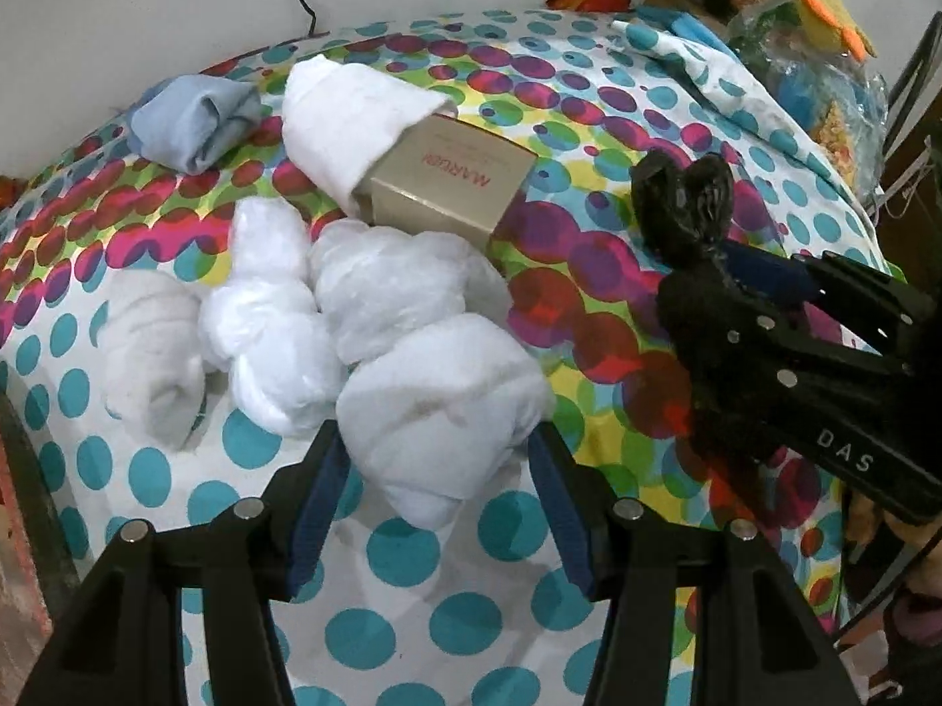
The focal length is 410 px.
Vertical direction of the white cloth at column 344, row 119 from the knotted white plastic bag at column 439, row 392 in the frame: up
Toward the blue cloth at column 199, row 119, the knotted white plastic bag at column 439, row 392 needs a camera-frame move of 0.11 metres to the left, 0.11 metres up and 0.05 metres forward.
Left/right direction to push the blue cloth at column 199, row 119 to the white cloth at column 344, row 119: right.
